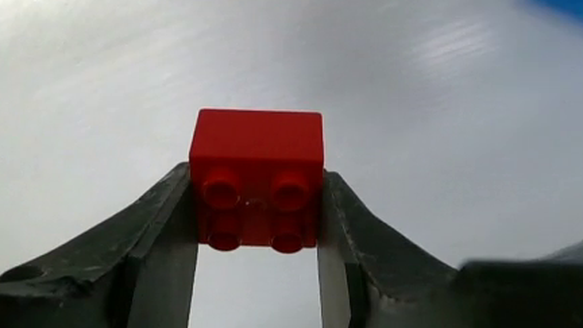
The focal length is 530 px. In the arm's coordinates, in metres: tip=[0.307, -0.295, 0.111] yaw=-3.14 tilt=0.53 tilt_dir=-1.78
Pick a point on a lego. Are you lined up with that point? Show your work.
Lego: at (257, 161)
Going straight down, the gripper lands at: (257, 178)
Error right in the picture ≈ -0.002 m
Error up in the picture ≈ 0.014 m
Picture right, in the arm's axes = (cos(yaw), sin(yaw)) = (cos(-3.14), sin(-3.14)) = (-1.000, -0.002)
Picture up, in the arm's axes = (-sin(yaw), cos(yaw)) = (0.002, -1.000)
Move = error right · picture right + error up · picture up = -0.002 · (-1.000, -0.002) + 0.014 · (0.002, -1.000) = (0.002, -0.014) m
Target = tip + move = (0.307, -0.295) + (0.002, -0.014) = (0.309, -0.309) m
Length of the move = √(0.002² + (-0.014)²) = 0.014 m
Lined up (within 0.02 m)? 0.014 < 0.02, so yes
